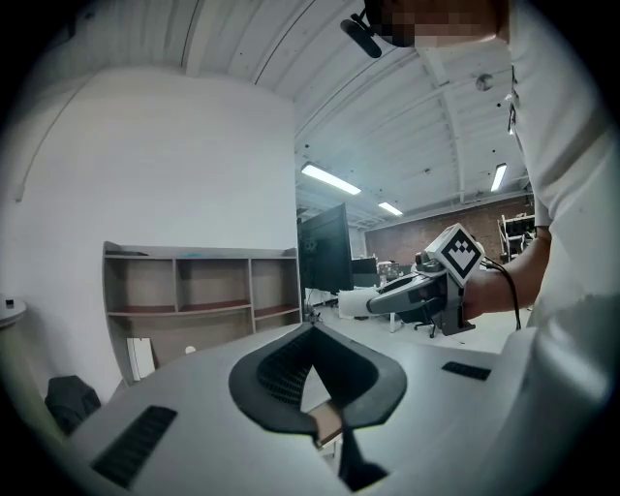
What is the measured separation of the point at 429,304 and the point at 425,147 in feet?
9.116

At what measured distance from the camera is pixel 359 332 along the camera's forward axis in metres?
2.296

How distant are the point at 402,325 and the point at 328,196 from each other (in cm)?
315.1

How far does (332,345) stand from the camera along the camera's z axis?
0.084 m

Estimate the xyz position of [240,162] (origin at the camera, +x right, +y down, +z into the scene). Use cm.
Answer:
(-43.2, -54.2, 77.8)

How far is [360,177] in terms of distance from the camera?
266.6 centimetres

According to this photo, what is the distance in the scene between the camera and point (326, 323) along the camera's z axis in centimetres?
290.0

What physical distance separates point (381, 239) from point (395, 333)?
3.646 meters

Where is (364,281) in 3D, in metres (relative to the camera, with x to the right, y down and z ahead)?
(1.019, 0.607, 2.601)

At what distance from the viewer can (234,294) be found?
0.684 meters

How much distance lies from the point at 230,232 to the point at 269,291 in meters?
0.389

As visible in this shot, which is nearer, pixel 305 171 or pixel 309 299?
pixel 305 171

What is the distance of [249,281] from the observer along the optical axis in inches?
24.47

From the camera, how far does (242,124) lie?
0.796 meters

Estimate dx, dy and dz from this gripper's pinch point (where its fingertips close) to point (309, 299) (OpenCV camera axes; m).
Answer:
(-0.031, 1.418, 3.973)

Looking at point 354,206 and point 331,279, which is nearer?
point 331,279

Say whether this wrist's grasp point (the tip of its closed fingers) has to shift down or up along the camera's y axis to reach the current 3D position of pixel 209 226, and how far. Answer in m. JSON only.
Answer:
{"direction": "up", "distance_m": 0.170}

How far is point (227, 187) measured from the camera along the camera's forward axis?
0.720 meters

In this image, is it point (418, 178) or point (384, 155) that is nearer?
point (384, 155)

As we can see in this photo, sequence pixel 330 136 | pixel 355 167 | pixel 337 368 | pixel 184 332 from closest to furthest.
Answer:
1. pixel 337 368
2. pixel 184 332
3. pixel 330 136
4. pixel 355 167

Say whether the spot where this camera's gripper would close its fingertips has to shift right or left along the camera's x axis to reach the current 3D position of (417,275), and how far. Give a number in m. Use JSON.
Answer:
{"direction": "right", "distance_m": 0.178}

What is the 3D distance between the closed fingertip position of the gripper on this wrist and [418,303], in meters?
0.166

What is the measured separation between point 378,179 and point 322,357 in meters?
3.353

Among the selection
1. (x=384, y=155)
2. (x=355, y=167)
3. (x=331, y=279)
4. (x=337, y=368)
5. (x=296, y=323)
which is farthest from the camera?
(x=355, y=167)

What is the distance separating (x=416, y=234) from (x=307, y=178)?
3.935 meters

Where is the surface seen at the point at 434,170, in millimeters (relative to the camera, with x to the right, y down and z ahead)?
(2512, -1586, 2208)

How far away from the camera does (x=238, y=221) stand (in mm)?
747
